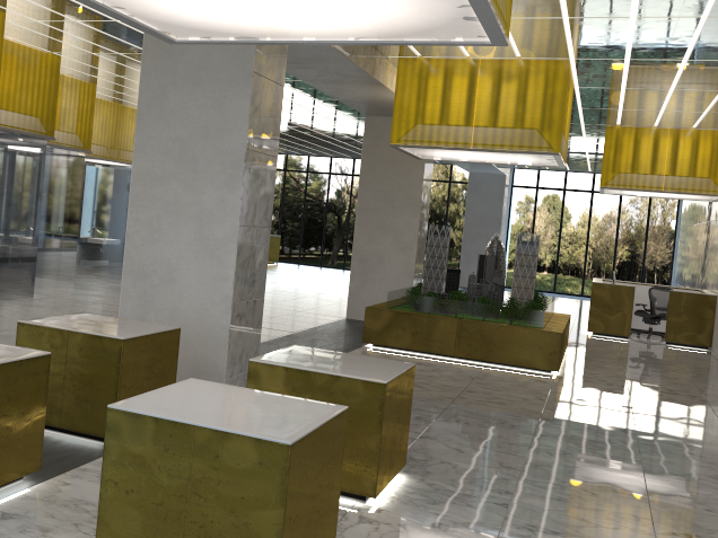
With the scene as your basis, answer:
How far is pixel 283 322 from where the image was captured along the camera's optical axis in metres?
23.7

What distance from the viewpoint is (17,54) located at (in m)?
20.2

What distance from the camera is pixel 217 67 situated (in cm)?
1254

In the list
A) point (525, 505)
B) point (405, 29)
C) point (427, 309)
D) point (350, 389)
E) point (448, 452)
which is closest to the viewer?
point (405, 29)

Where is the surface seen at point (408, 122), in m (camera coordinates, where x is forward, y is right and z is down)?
(20.02, 0.92, -2.92)

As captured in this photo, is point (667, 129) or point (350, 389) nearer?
point (350, 389)

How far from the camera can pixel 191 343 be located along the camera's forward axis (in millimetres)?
12715

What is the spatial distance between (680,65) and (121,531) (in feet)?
53.2

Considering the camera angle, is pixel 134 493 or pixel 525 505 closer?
pixel 134 493

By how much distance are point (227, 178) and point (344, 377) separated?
14.2 feet

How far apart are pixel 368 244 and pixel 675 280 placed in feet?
80.5

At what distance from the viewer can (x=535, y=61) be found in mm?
19500

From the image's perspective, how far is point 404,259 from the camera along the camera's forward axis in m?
26.1

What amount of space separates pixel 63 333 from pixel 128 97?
2170 cm

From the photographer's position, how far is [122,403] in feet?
21.4

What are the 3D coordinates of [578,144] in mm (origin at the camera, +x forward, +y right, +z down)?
(36258, 7214, -4311)

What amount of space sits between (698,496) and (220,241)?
232 inches

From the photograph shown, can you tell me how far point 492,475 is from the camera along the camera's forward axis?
36.6 feet

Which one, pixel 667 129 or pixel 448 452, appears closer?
pixel 448 452

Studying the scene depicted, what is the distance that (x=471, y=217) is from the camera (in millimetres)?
48119

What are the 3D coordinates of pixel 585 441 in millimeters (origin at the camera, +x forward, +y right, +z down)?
(13822, 2757, 2204)

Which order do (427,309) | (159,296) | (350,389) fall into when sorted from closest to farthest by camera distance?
(350,389), (159,296), (427,309)

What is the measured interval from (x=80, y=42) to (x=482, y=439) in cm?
1220
